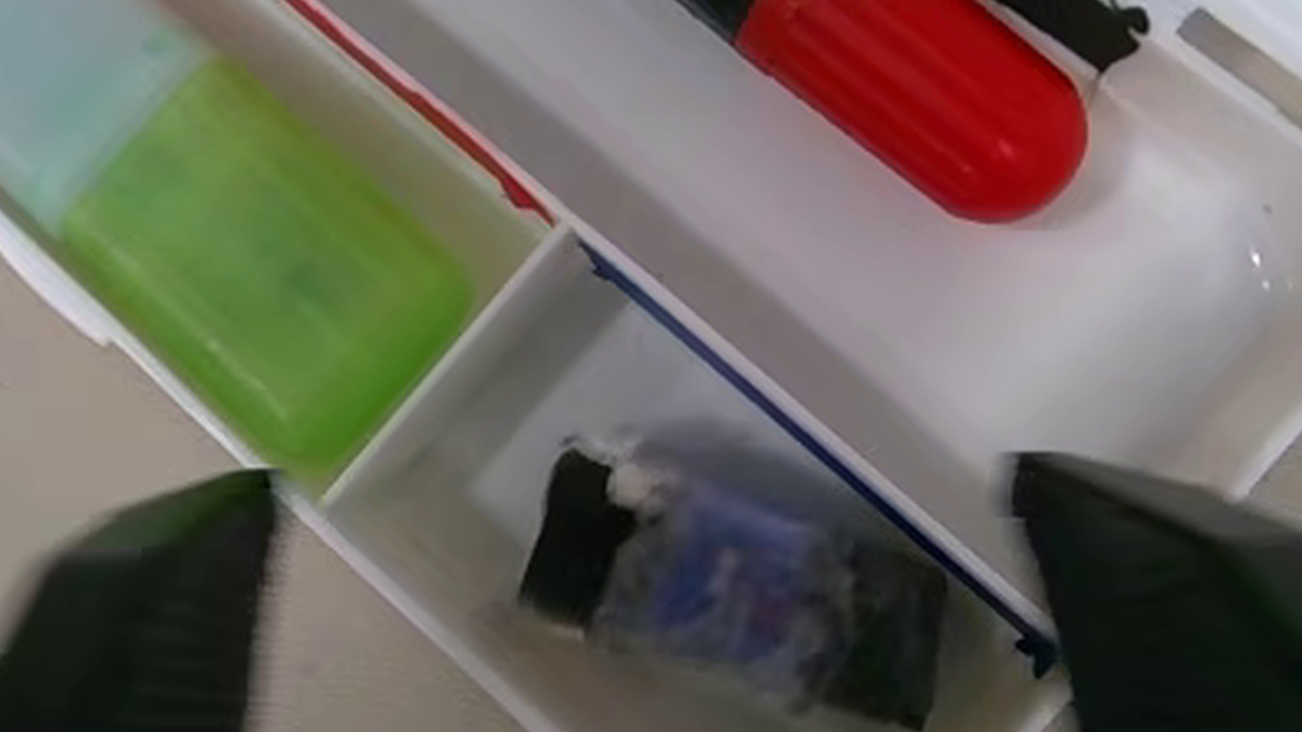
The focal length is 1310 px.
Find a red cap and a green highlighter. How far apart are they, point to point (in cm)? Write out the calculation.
Red cap: pixel (861, 24), depth ≈ 12.5 cm
Green highlighter: pixel (238, 242), depth ≈ 13.3 cm
Gap in the image plane ≈ 6.5 cm
Depth gap = 13.3 - 12.5 = 0.8 cm
Distance = √(gap in the image plane² + depth gap²) = √(6.5² + 0.8²) = 6.5 cm
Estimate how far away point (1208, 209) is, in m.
0.131
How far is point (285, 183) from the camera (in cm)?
13.4
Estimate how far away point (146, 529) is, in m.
0.088
